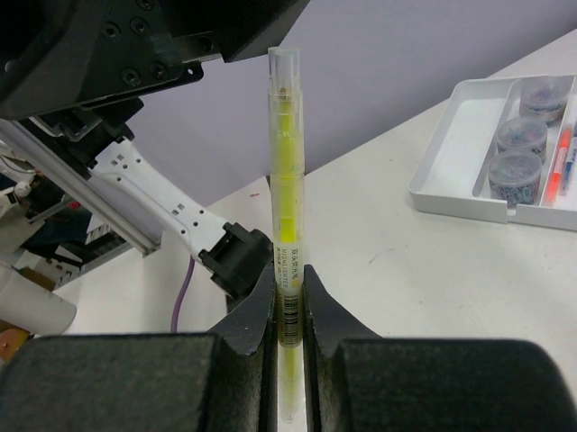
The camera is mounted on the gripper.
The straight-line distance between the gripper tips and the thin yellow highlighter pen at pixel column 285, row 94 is 7.9cm.
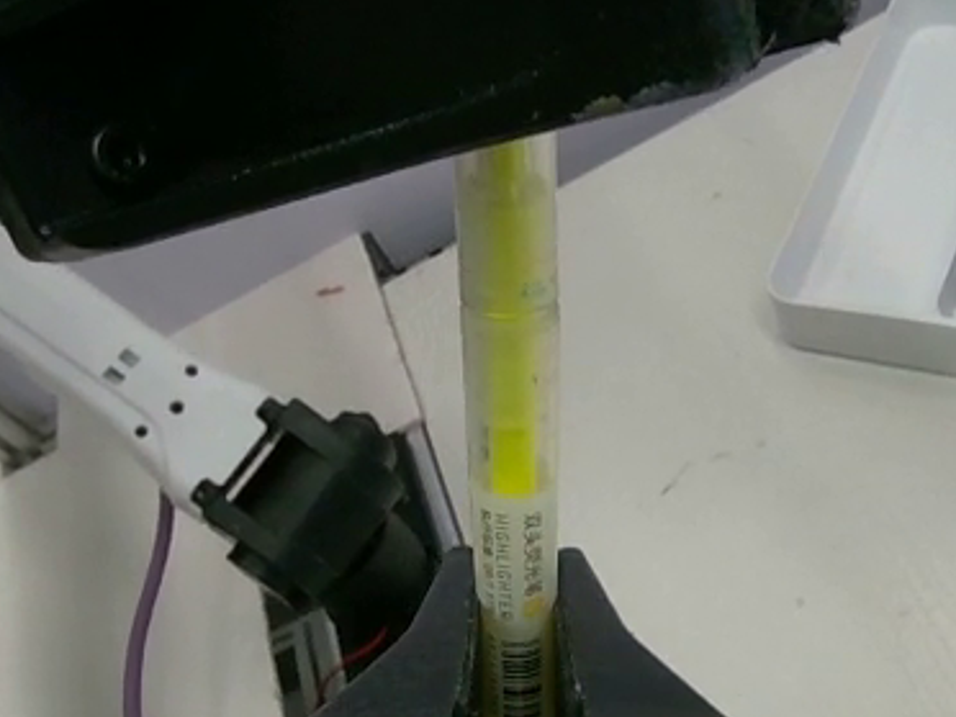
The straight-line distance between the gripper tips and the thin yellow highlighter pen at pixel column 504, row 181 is 7.0cm.
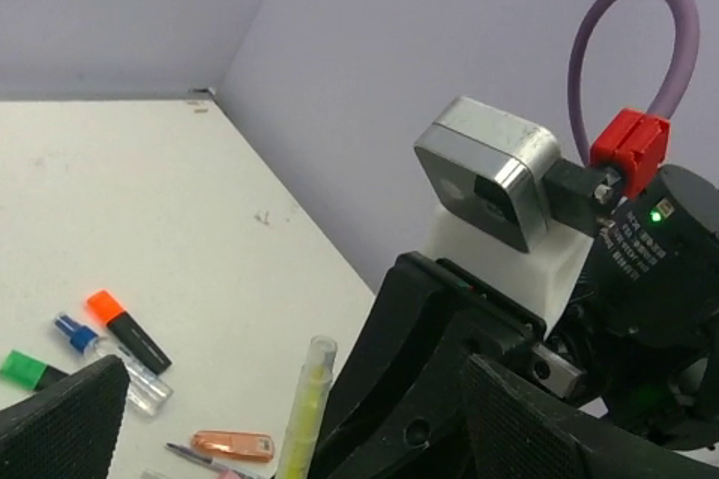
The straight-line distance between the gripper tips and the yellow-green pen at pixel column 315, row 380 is 2.8cm.
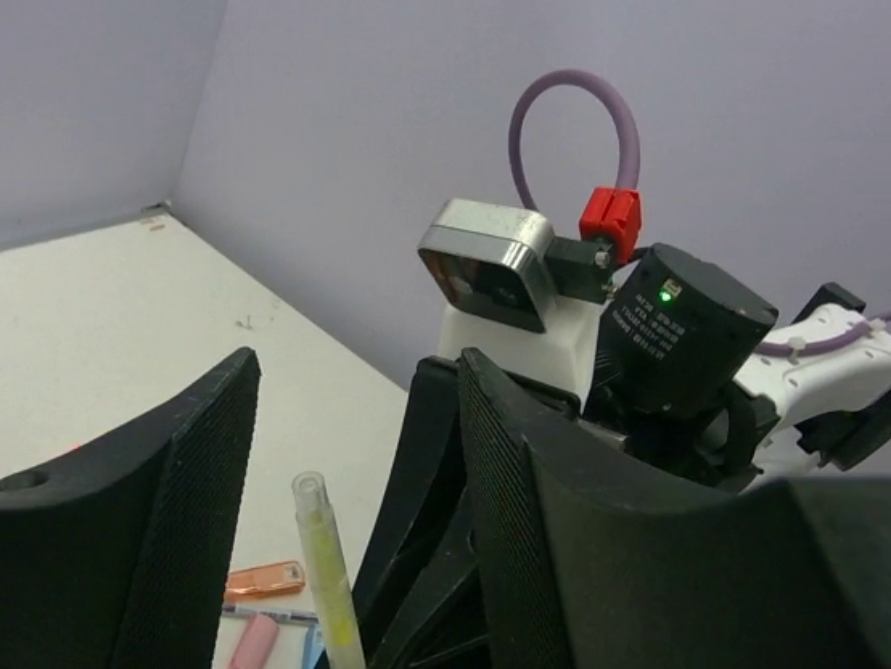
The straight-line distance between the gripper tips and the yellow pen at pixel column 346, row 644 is 7.8cm.
